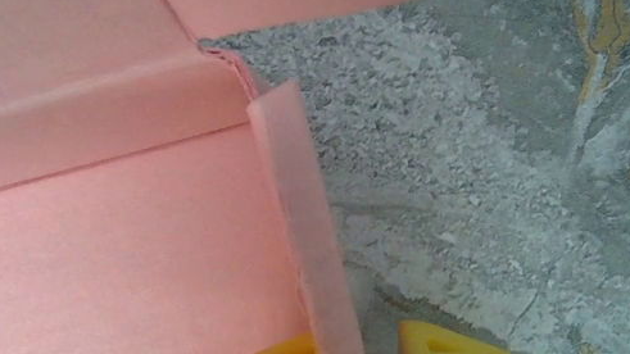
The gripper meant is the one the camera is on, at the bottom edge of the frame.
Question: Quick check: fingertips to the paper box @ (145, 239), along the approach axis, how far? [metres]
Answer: about 0.017m

